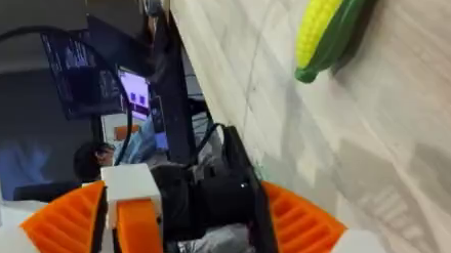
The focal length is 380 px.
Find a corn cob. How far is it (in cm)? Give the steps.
Position in the image: (335, 29)
Endpoints: (300, 22), (348, 42)
Apparent span = sqrt((348 - 300)^2 + (42 - 22)^2) = 52 px
Physical span ≈ 3.3 cm
Depth = focal length * physical span / apparent span = 380 * 3.3 / 52 = 24.1 cm
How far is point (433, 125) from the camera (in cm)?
19.6
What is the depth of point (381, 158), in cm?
23.7
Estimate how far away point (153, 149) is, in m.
1.234
